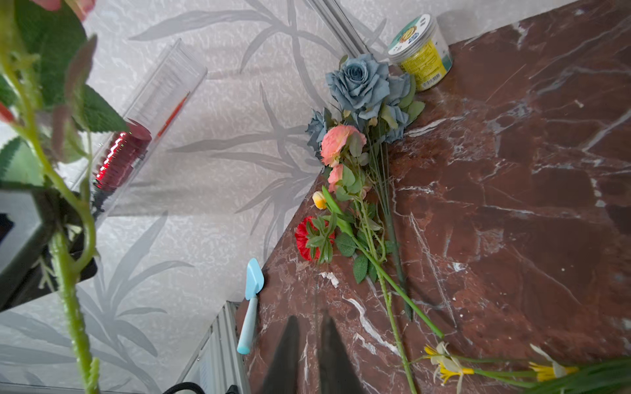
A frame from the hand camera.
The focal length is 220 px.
What is the lateral distance, with direction, from the gripper tips to the yellow label?
A. 7.5in to the right B. 7.5in to the left
A. 7.5in to the right
How far is it, along the gripper's heading, from the fingertips to the yellow label?
A. 28.3in B. 14.8in
B. 14.8in
